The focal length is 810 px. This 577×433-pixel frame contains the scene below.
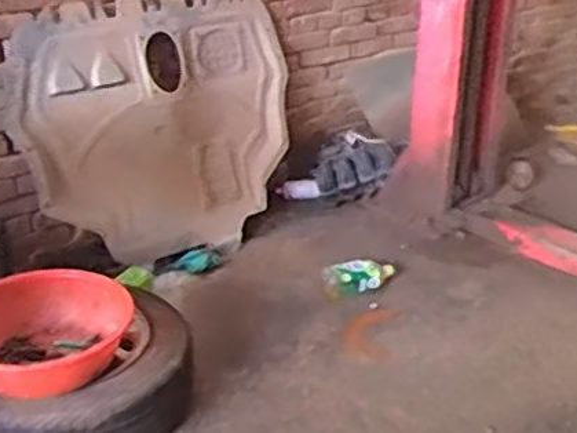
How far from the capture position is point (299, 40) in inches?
109.88

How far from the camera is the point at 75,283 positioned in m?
1.75

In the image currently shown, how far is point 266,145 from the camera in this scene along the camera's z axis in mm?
2692

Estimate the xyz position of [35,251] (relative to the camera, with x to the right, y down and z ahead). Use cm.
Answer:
(-72.0, 10.0, 230.5)

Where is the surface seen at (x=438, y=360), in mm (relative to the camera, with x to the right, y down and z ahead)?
(376, 360, 2018)

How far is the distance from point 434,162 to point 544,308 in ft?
2.38

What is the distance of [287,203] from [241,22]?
0.61 meters

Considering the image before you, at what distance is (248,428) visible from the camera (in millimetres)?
1790

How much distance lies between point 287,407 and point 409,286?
64.6 cm

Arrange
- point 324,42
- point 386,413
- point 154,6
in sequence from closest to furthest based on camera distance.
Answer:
point 386,413
point 154,6
point 324,42

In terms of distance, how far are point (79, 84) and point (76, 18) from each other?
0.17m

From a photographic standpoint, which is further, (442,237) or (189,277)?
(442,237)

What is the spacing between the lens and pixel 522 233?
2610mm

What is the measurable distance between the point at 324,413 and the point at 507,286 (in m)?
0.80

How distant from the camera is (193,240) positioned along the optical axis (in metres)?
2.41

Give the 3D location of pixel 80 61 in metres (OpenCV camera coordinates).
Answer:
(-0.563, -0.420, 2.195)

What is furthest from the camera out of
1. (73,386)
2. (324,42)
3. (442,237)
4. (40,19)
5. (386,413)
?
(324,42)

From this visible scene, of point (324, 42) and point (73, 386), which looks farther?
point (324, 42)

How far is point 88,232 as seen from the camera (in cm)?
232.0

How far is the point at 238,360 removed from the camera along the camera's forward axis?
6.501ft

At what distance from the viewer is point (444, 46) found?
2609 mm

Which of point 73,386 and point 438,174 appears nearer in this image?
point 73,386

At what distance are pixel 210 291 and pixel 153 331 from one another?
0.44m
